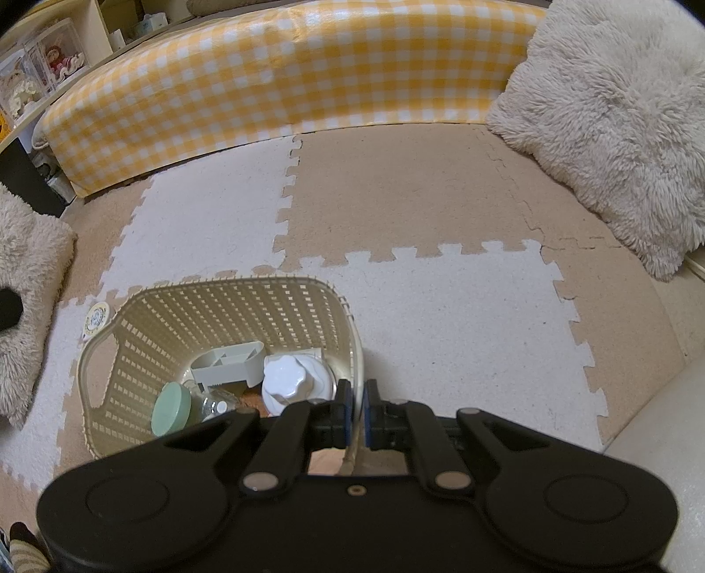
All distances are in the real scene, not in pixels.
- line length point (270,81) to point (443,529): 52 cm
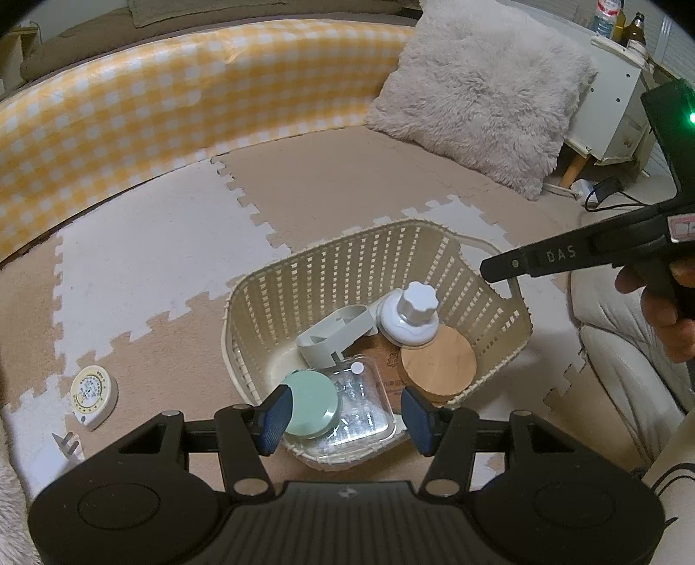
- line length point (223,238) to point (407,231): 22 cm
